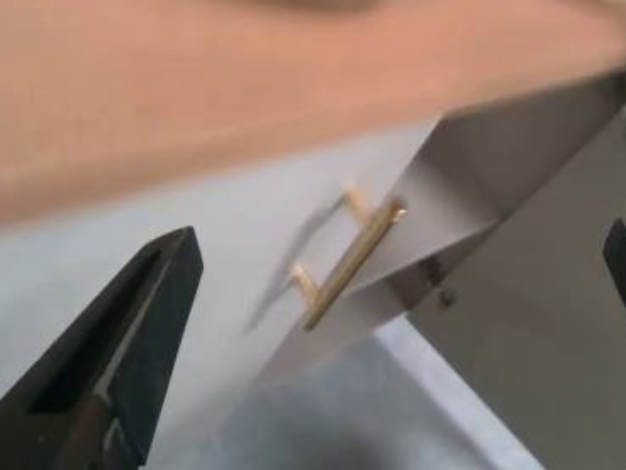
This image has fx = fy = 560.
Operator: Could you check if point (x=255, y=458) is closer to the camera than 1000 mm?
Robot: Yes
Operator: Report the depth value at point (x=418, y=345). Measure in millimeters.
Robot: 1080 mm
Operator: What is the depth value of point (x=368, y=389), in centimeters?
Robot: 99.2 cm
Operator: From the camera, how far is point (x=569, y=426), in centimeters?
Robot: 81.3 cm
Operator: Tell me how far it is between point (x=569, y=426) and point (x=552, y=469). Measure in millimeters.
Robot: 126 mm
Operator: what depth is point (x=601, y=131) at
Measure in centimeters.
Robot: 59.5 cm
